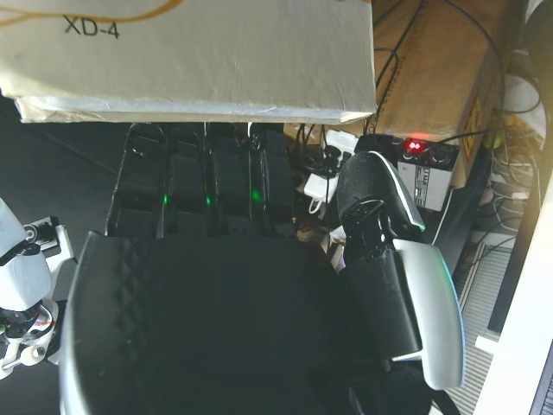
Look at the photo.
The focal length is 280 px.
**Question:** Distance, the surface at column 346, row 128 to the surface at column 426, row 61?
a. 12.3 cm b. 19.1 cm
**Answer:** b. 19.1 cm

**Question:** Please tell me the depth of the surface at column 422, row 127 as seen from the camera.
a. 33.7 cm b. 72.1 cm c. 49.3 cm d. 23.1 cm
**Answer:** c. 49.3 cm

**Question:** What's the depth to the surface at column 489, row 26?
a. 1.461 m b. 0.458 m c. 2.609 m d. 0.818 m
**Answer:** b. 0.458 m

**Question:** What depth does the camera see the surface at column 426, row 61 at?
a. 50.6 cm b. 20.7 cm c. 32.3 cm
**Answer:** a. 50.6 cm

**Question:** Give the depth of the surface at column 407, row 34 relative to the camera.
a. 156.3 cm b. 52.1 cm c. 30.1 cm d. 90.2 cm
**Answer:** b. 52.1 cm

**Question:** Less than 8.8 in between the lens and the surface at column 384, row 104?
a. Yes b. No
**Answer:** b. No

